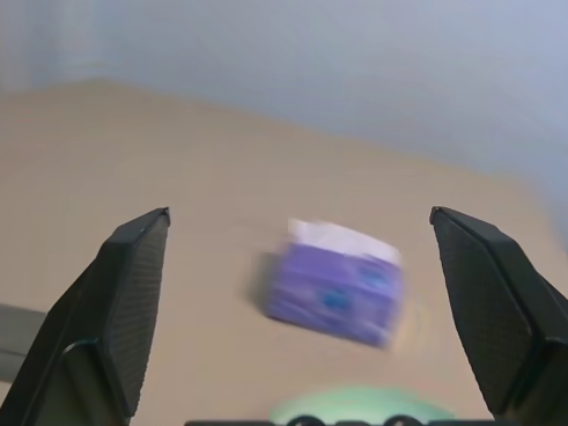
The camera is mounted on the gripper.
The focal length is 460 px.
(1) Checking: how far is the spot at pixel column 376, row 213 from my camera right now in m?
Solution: About 0.772 meters from the camera.
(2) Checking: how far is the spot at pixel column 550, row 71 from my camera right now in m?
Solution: About 1.047 meters from the camera.
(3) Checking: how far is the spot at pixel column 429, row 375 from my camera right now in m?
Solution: About 0.464 meters from the camera.
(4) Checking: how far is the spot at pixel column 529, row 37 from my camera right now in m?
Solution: About 1.030 meters from the camera.
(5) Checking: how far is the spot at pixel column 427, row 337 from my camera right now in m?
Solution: About 0.515 meters from the camera.
